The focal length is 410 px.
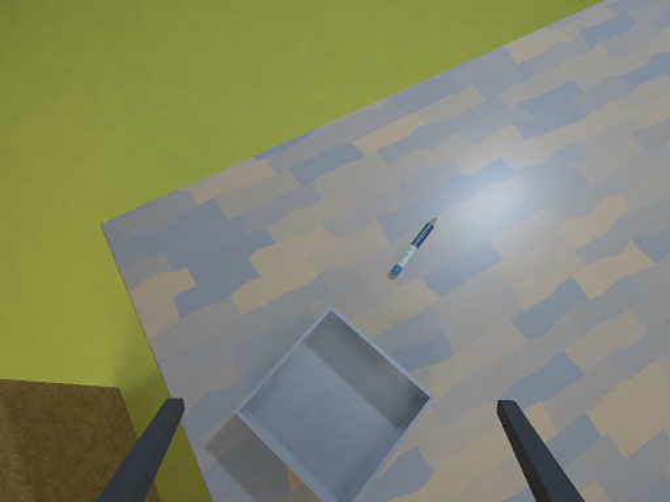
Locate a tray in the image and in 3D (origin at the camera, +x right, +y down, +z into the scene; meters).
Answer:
(335, 408), at (0.001, 0.168, 0.441)

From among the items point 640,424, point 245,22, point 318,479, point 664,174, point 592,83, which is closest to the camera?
point 318,479

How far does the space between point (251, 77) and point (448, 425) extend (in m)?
1.532

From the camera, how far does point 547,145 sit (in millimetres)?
569

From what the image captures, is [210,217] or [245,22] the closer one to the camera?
[210,217]

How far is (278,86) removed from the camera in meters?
1.610

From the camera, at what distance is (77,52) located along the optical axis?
1.636m

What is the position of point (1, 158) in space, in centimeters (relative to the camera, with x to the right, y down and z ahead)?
(-118.0, -32.7, 146.1)

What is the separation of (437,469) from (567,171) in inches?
16.26

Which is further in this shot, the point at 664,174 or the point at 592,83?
the point at 592,83

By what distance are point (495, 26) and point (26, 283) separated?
2.020 meters

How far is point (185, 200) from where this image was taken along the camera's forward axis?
523 mm

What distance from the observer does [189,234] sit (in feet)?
1.663

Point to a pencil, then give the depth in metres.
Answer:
(414,247), 0.500 metres

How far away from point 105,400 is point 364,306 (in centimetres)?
95.1

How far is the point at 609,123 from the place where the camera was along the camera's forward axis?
0.586 m

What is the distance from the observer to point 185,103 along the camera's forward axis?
1568mm

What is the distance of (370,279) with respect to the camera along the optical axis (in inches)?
19.48

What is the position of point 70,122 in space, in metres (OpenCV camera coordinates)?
(-0.979, -0.476, 1.523)
